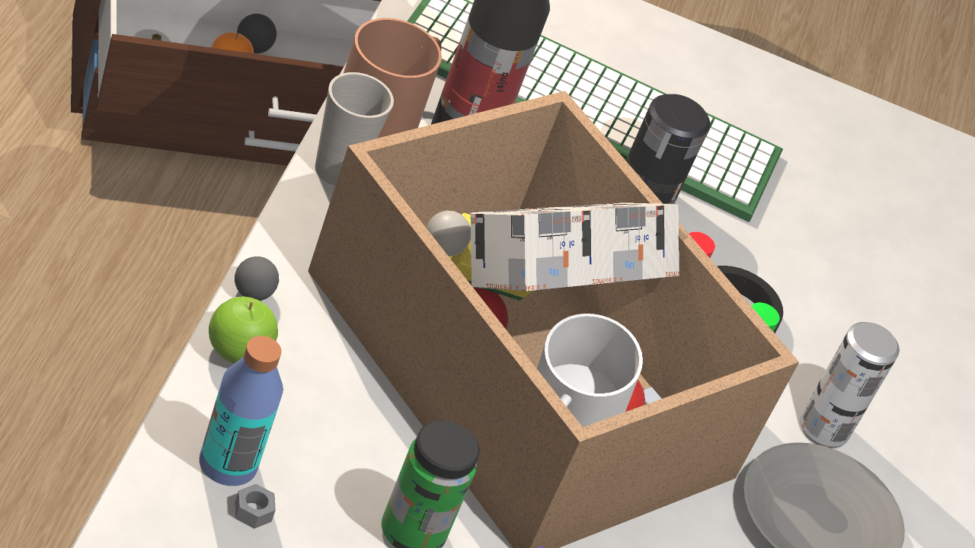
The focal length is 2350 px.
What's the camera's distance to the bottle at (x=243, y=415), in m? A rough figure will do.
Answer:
2.0 m
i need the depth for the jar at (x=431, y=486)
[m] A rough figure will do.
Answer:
2.0 m
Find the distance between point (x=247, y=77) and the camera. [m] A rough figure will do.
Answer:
3.2 m
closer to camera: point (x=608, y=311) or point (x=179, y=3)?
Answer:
point (x=608, y=311)
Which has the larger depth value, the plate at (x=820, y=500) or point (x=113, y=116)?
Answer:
point (x=113, y=116)
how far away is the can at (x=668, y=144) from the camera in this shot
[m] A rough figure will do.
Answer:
2.4 m
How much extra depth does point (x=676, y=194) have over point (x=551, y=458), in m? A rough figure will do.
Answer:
0.4 m
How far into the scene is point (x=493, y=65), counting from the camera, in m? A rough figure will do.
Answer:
2.4 m
